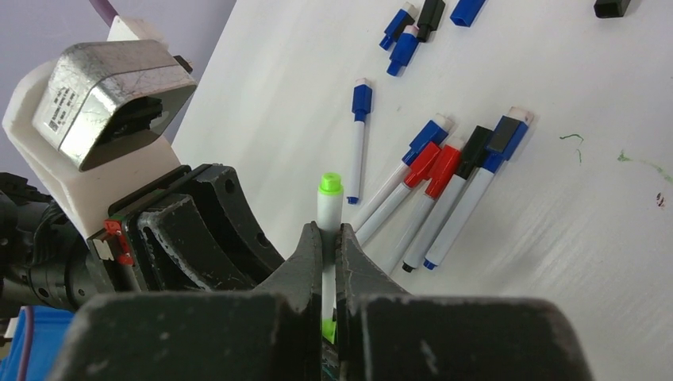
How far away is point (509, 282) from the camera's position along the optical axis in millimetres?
189

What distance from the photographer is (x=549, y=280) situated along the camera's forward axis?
176 mm

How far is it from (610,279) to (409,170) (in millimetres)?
130

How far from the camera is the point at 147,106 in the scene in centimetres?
12.2

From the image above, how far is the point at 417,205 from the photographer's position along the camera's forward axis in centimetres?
23.5

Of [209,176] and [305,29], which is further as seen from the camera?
[305,29]

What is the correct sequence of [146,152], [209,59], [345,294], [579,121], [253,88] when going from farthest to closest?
[209,59], [253,88], [579,121], [146,152], [345,294]

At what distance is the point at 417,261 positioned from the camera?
0.742ft

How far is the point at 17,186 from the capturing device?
21.3cm

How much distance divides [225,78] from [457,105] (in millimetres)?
422

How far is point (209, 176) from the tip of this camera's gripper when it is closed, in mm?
65

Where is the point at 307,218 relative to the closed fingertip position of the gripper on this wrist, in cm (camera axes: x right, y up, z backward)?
(-2.4, -0.9, -17.3)

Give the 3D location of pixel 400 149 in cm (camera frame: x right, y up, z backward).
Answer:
(5.1, 3.2, -26.5)

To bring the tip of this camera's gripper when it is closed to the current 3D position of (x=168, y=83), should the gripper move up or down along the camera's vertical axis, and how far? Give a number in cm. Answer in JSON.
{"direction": "up", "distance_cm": 5.6}

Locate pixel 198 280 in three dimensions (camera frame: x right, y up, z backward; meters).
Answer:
(-0.056, -0.036, -0.139)

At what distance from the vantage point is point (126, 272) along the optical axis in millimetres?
140

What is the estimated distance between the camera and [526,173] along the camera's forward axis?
197 millimetres

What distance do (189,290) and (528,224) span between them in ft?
0.58

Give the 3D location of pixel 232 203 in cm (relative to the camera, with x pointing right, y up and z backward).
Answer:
(-5.0, -0.6, -17.0)

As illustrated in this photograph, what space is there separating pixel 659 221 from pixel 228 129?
1.526 ft

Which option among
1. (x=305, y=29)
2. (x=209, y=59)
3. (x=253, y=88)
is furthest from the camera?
(x=209, y=59)

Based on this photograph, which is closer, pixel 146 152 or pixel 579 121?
pixel 146 152

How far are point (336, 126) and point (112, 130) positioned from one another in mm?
226

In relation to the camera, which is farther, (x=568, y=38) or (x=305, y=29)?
(x=305, y=29)

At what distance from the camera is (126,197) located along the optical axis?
0.472 ft

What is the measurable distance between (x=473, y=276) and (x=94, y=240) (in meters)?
0.19

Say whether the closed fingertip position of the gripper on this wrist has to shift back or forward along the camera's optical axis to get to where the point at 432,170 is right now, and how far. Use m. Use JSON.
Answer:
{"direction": "forward", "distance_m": 0.079}
